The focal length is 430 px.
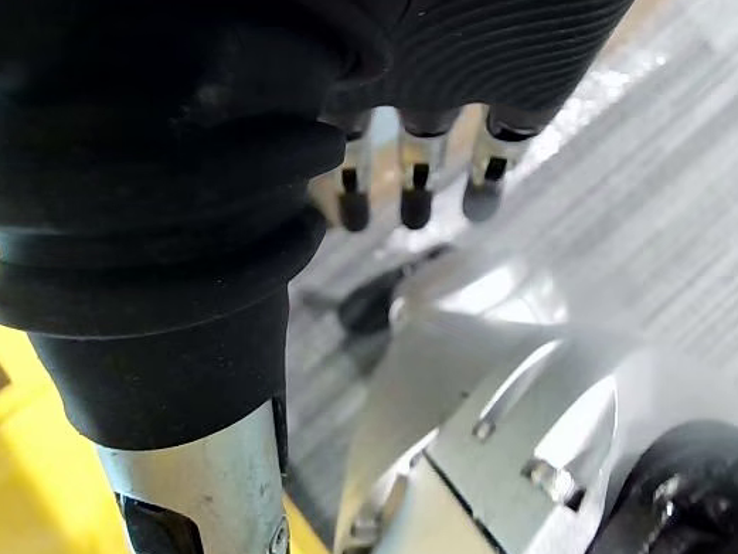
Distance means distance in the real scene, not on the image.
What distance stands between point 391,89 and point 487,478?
9.1 centimetres

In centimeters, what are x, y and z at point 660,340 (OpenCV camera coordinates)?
(38.5, 8.4, 57.7)

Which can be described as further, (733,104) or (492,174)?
(733,104)

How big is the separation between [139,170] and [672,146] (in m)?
0.715

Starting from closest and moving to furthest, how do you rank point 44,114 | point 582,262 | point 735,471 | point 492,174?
point 44,114 < point 735,471 < point 492,174 < point 582,262

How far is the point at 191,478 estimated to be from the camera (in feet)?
0.330

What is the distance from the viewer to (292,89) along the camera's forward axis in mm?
67

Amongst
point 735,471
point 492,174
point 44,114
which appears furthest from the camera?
point 492,174

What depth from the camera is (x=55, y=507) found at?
0.377m

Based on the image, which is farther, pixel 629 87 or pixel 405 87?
pixel 629 87

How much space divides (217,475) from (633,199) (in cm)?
65.0

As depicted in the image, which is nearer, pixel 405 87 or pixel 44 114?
pixel 44 114

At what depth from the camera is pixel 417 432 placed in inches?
4.79

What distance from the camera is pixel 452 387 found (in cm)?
12.7

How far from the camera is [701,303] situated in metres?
0.583

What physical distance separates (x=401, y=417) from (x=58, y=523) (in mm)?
412

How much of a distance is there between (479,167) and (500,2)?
0.299ft

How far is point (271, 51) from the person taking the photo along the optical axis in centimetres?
6.2

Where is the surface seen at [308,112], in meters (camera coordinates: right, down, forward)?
(-0.010, -0.028, 0.072)

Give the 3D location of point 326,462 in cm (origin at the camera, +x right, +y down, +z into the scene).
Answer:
(-5.6, 24.7, 57.6)

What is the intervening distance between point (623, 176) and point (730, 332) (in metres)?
0.247

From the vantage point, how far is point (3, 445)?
374 mm

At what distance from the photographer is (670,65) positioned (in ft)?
1.951
